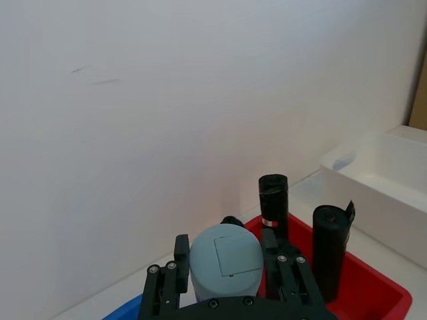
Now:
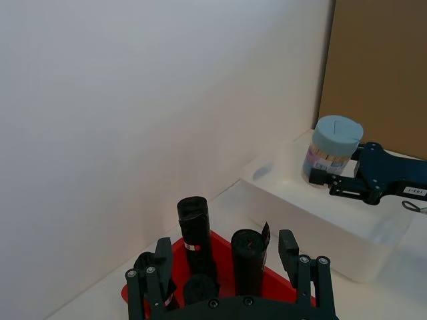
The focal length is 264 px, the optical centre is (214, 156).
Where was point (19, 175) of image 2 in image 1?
[129, 140]
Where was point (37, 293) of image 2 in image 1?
[133, 245]
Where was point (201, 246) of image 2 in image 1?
[279, 222]
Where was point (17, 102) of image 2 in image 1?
[133, 79]
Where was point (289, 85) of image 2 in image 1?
[378, 74]
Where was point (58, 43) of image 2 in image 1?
[166, 28]
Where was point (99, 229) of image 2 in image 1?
[184, 199]
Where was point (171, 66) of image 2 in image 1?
[258, 50]
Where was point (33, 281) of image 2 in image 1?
[131, 234]
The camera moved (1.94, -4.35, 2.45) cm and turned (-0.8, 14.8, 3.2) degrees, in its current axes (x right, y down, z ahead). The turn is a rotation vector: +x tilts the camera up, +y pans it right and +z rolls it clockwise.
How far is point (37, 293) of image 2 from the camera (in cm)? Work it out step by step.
Match in image 1: (133, 245)
Lens distortion: small
Corrected for the turn = (133, 245) rotated by (0.8, -14.8, -3.2) degrees = (57, 258)
Shift in y = 258 - 293 = -35 px
Pixels from centre = 258 - 156 = 102 px
Depth = (focal length · move down - pixels from centre · move ahead) / shift = (264 · (-4.35) - 102 · 2.45) / (-35) = (-1148.4 - 249.9) / (-35) = -1398.3 / (-35) = 40.0 cm
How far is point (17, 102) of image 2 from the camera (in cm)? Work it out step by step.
Match in image 1: (133, 79)
Lens distortion: small
Corrected for the turn = (133, 79) rotated by (0.8, -14.8, -3.2) degrees = (44, 72)
Shift in y = 72 - 102 = -30 px
Pixels from centre = 72 - 156 = -84 px
Depth = (focal length · move down - pixels from centre · move ahead) / shift = (264 · (-4.35) - (-84) · 2.45) / (-30) = (-1148.4 - (-205.8)) / (-30) = -942.6 / (-30) = 31.4 cm
